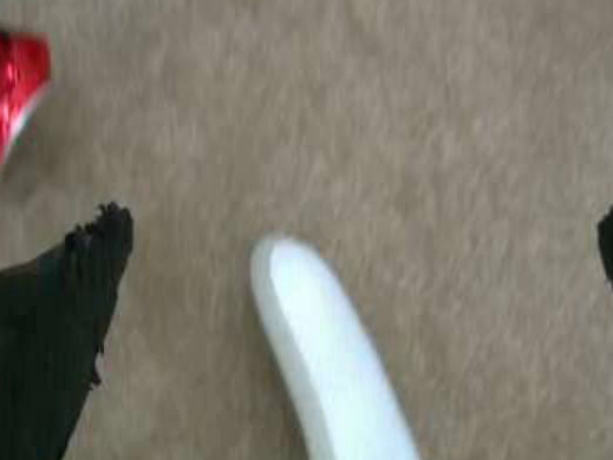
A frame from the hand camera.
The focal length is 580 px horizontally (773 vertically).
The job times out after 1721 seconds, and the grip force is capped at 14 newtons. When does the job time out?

The job times out after 1721 seconds.

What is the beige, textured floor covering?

Carpet

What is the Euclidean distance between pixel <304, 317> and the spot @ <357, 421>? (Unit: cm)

About 4.4 centimeters.

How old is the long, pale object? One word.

Unknown

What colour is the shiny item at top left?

Red

